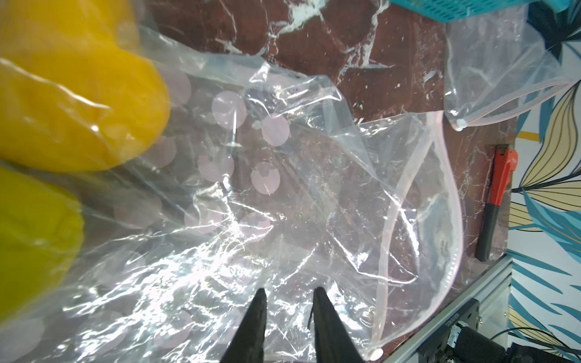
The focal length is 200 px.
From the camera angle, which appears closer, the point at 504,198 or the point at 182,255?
the point at 182,255

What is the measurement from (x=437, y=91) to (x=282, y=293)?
32.7cm

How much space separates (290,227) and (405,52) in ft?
0.802

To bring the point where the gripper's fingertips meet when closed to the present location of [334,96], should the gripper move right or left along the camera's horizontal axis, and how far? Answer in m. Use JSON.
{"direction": "right", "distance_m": 0.045}

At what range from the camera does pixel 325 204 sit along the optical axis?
0.211 m

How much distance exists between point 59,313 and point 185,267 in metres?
0.069

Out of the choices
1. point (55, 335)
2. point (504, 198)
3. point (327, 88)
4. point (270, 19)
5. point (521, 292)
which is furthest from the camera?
point (521, 292)

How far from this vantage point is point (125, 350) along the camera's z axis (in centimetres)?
13.8

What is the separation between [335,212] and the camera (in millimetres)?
219

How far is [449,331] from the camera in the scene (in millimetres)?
359

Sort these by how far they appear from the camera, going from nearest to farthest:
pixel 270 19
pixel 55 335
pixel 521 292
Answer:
pixel 55 335 → pixel 270 19 → pixel 521 292

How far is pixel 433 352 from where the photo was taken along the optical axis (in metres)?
0.336

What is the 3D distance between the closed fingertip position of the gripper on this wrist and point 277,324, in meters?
0.129

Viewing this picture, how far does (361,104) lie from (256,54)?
123 mm

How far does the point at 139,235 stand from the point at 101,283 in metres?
0.034

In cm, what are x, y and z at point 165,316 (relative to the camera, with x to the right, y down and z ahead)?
(-9.1, 9.4, 14.9)

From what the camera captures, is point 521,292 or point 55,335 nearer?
point 55,335

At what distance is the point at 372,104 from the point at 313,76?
8.4 cm

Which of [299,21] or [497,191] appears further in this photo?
[497,191]

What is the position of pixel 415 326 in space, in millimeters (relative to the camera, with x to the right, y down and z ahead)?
(201, 220, 324)

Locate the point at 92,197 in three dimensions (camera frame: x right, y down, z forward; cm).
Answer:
(-12.0, 1.0, 12.3)

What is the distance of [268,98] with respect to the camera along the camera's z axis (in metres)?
0.172

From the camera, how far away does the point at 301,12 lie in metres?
0.179

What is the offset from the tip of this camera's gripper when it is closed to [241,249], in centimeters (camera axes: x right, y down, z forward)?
(-4.1, 0.4, 7.6)

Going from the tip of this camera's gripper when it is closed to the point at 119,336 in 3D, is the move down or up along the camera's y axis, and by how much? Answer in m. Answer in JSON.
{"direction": "down", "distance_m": 0.048}

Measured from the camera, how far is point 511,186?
488 mm

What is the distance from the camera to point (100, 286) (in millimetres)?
129
